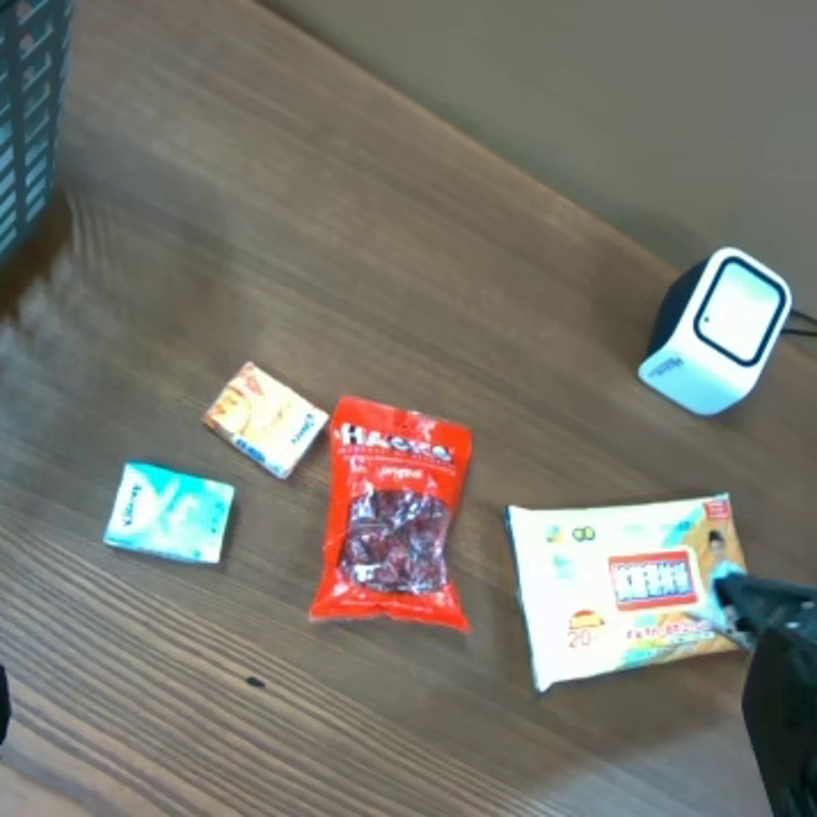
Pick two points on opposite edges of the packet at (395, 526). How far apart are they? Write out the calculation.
Real span ≈ 15.2 cm
Edge pixels: (389, 615), (405, 412)
Span in pixels = √((405 - 389)² + (615 - 412)²) = 204 px
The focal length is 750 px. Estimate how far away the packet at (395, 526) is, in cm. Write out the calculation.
Distance from the camera = focal length × real span / span in pixels = 750 × 15.2 / 204 = 55.9 cm
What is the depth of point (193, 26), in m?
0.65
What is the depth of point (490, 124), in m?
0.70
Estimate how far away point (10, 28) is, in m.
0.33
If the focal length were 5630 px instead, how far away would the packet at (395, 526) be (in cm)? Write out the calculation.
Distance from the camera = focal length × real span / span in pixels = 5630 × 15.2 / 204 = 419.5 cm
